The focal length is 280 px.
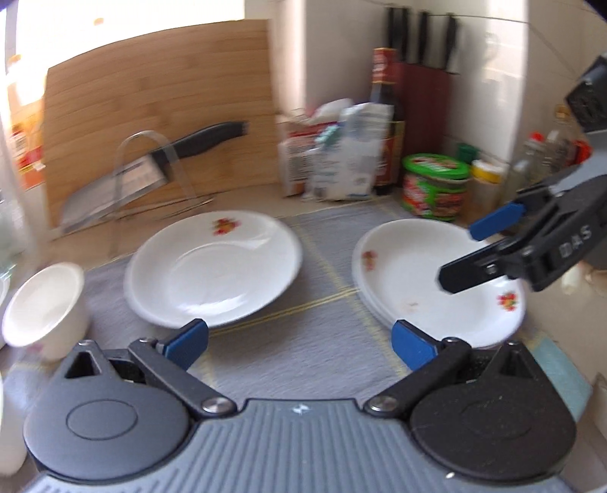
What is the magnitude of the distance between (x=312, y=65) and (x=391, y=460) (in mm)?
489

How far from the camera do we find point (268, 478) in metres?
0.038

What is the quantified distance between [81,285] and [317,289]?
228 mm

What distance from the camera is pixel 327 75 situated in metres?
0.404

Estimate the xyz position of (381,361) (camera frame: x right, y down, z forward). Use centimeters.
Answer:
(6.4, 8.6, 20.7)

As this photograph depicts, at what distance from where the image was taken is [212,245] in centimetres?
31.6

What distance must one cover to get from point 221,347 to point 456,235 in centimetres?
27.6

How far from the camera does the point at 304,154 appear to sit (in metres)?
0.406

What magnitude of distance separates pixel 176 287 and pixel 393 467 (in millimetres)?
265

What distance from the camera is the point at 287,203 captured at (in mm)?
416

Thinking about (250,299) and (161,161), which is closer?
(250,299)

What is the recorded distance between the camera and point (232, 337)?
225 mm

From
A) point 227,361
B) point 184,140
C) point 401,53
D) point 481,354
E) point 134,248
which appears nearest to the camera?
point 481,354

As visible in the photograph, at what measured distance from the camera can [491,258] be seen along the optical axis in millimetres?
120

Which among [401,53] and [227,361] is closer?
[227,361]

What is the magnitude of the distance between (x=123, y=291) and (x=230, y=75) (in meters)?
0.290

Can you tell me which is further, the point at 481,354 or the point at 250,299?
the point at 250,299

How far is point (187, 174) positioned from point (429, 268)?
306mm

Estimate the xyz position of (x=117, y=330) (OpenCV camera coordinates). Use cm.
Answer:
(-17.5, 7.3, 21.9)

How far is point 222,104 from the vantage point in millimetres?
308

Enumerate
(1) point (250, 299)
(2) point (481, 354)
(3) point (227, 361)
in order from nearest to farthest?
(2) point (481, 354), (3) point (227, 361), (1) point (250, 299)

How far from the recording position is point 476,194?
1.190ft

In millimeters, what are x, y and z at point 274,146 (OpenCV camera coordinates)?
(-36, -136, 342)
